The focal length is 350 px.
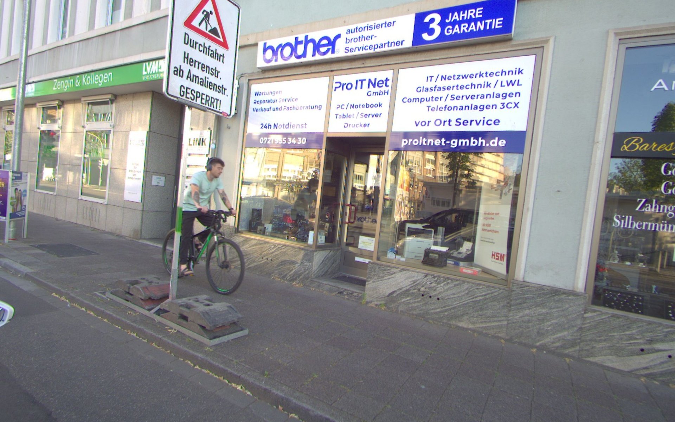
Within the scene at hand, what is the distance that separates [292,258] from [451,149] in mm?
2894

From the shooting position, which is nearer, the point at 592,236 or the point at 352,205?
the point at 592,236

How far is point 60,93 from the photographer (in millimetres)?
8995

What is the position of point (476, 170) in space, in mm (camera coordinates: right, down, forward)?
(4732, -1663, 11983)

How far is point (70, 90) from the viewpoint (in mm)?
8751

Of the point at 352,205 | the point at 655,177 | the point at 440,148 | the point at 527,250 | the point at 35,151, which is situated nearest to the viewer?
the point at 527,250

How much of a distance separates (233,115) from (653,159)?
173 inches

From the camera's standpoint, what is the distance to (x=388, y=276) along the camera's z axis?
478 centimetres

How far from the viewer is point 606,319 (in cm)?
356

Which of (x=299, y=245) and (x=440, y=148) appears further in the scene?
(x=299, y=245)

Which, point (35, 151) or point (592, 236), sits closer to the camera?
point (592, 236)

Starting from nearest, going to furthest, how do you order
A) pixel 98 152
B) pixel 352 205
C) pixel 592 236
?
pixel 592 236
pixel 352 205
pixel 98 152

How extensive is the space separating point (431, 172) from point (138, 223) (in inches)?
405

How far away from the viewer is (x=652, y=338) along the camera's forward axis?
3.39 metres

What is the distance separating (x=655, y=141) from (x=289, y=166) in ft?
20.6

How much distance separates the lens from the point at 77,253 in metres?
6.19

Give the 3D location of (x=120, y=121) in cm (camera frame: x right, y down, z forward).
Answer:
(-527, -230, 835)

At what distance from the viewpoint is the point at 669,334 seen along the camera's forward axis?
10.9 feet

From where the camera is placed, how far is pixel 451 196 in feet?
57.0

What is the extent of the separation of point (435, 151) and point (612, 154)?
6.11 ft

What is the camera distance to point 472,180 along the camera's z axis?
1548 centimetres

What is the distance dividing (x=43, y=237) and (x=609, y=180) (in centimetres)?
987

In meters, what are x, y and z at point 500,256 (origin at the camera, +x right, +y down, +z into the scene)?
(2.06, 0.45, 4.43)
